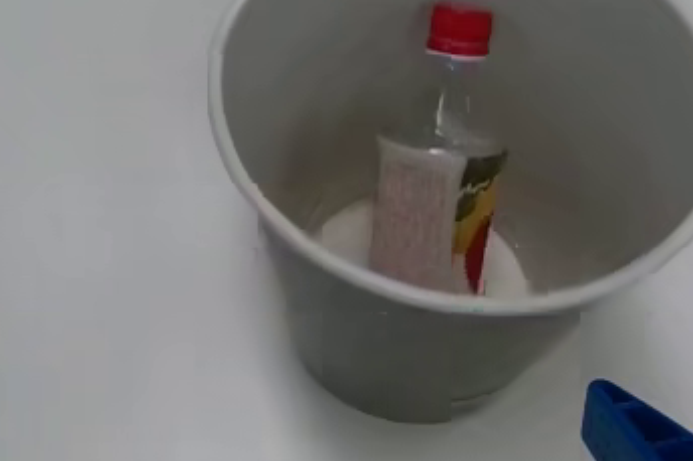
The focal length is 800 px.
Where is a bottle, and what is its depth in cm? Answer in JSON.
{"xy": [436, 190], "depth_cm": 40.2}
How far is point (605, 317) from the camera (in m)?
0.499
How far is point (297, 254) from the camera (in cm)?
28.6
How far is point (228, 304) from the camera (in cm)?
51.1
